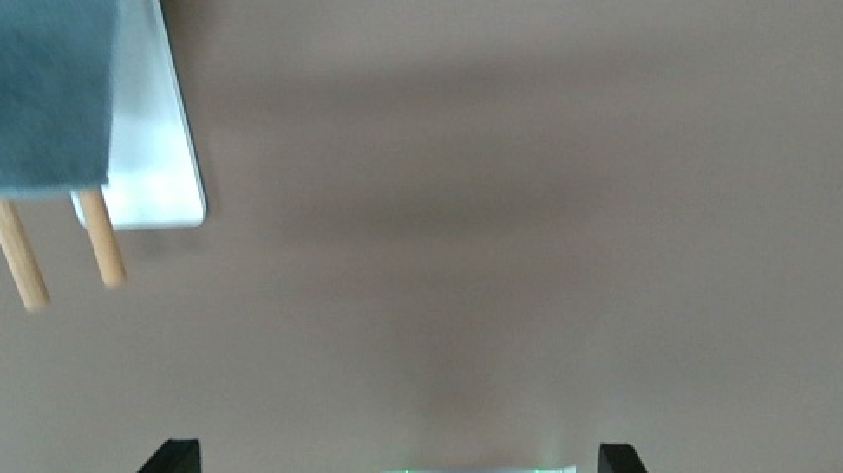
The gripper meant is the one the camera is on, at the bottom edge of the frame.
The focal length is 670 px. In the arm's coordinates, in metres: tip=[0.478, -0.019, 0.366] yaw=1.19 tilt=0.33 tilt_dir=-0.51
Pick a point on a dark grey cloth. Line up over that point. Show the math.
Dark grey cloth: at (7, 7)
Spot straight below the gripper: (451, 86)
Error right in the image ≈ -0.237 m
Error up in the image ≈ 0.076 m
Image right, in the arm's axes = (cos(yaw), sin(yaw)) = (cos(1.19), sin(1.19)) = (0.372, 0.928)
Image up, in the arm's axes = (-sin(yaw), cos(yaw)) = (-0.928, 0.372)
Move = error right · image right + error up · image up = -0.237 · (0.372, 0.928) + 0.076 · (-0.928, 0.372) = (-0.159, -0.192) m
Target = tip + move = (0.478, -0.019) + (-0.159, -0.192) = (0.319, -0.211) m
Length of the move = √((-0.159)² + (-0.192)²) = 0.249 m
Already lined up (within 0.02 m)? 0.249 ≥ 0.02, so no
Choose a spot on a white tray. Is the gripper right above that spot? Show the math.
White tray: at (153, 193)
Spot straight below the gripper: (451, 86)
Error right in the image ≈ -0.238 m
Error up in the image ≈ -0.083 m
Image right, in the arm's axes = (cos(yaw), sin(yaw)) = (cos(1.19), sin(1.19)) = (0.372, 0.928)
Image up, in the arm's axes = (-sin(yaw), cos(yaw)) = (-0.928, 0.372)
Move = error right · image right + error up · image up = -0.238 · (0.372, 0.928) + (-0.083) · (-0.928, 0.372) = (-0.012, -0.252) m
Target = tip + move = (0.478, -0.019) + (-0.012, -0.252) = (0.466, -0.271) m
Length of the move = √((-0.012)² + (-0.252)²) = 0.252 m
Lined up (within 0.02 m)? 0.252 ≥ 0.02, so no
